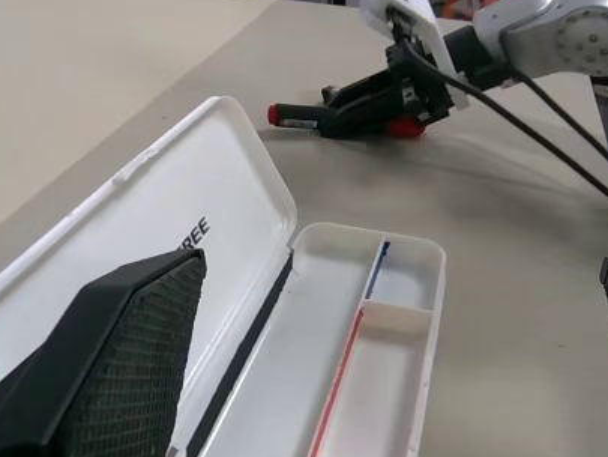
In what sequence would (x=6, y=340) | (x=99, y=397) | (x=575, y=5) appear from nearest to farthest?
(x=99, y=397), (x=6, y=340), (x=575, y=5)

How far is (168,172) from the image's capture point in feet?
0.871

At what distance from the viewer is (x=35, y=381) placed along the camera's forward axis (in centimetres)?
6.5

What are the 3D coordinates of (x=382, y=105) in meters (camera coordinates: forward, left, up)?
(0.429, -0.057, 0.089)

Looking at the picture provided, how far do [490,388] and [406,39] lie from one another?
0.804 feet

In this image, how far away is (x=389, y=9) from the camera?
1.288 ft

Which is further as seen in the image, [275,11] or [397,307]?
[275,11]

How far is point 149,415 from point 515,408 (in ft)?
0.688

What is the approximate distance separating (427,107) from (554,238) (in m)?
0.132

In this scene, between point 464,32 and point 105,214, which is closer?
point 105,214

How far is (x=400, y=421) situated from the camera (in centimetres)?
24.0

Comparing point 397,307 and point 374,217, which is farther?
point 374,217

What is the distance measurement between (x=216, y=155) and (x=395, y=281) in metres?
0.113

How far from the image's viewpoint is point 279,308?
0.996 ft

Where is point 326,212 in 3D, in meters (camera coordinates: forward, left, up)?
(0.378, -0.015, 0.010)

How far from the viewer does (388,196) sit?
39.2 centimetres

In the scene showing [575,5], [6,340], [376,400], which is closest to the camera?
[6,340]

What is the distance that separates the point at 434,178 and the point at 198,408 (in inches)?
9.44

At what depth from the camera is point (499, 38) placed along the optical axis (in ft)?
1.298

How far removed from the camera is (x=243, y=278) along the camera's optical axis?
0.975 feet

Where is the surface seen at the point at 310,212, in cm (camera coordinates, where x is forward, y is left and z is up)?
(37.8, -0.4, 1.0)

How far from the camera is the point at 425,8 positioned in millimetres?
398
